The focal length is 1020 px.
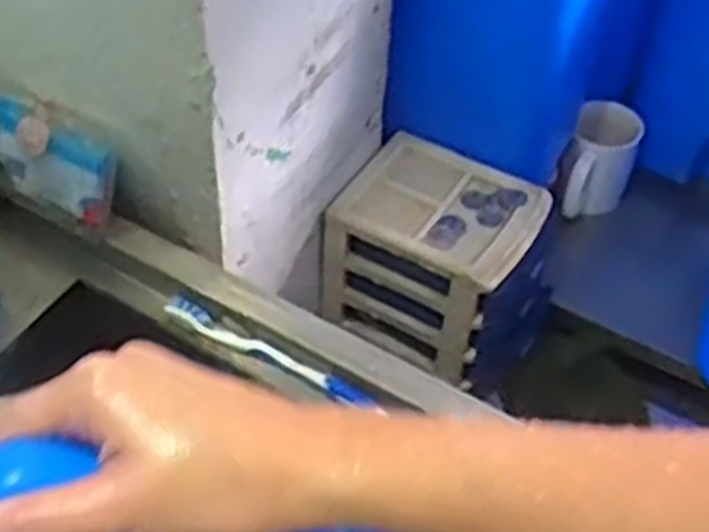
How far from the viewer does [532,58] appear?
0.925 m

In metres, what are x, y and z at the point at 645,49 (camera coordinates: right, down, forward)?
(0.310, -0.231, 1.103)

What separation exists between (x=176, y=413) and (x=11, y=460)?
59 millimetres

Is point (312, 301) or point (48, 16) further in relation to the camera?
point (312, 301)

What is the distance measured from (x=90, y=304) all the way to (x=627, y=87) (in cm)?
65.9

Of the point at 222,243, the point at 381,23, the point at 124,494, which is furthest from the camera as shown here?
the point at 381,23

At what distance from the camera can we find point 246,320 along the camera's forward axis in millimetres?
707

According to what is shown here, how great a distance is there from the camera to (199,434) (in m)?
0.326

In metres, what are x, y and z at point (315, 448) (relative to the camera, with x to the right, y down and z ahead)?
(-0.013, 0.059, 0.331)

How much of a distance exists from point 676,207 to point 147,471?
100.6 cm

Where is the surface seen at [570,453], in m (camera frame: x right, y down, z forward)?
(0.072, 0.062, 0.342)

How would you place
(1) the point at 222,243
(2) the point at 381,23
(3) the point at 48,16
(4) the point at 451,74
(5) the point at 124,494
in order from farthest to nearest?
(4) the point at 451,74 > (2) the point at 381,23 > (1) the point at 222,243 > (3) the point at 48,16 > (5) the point at 124,494

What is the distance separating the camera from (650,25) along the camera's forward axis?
3.556ft

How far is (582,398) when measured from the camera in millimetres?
970

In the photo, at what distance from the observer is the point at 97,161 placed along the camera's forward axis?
72.2 cm

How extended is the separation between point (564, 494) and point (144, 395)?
0.141 m

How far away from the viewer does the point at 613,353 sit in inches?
40.37

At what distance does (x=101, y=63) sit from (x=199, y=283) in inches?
6.53

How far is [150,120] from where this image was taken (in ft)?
2.312

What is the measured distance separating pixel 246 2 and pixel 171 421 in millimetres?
388

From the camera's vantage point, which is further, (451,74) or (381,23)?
(451,74)

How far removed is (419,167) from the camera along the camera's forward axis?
0.978 meters

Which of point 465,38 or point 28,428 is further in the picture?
point 465,38
